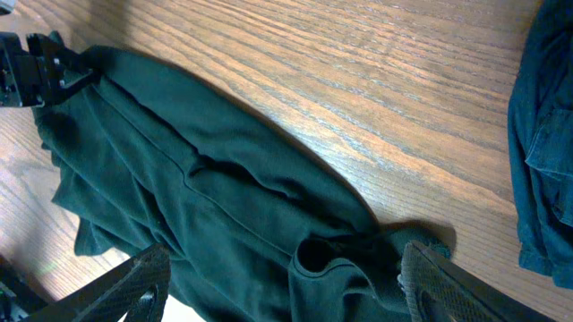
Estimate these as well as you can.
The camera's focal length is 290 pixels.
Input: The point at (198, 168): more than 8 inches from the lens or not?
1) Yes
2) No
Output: 1) Yes
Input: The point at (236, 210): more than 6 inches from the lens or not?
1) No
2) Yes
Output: 2) Yes
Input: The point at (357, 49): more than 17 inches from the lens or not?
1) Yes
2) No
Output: 2) No
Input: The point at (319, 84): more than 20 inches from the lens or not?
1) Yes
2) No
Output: 2) No
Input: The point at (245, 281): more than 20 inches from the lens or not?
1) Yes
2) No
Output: 2) No
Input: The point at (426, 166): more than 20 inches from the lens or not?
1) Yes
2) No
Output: 2) No
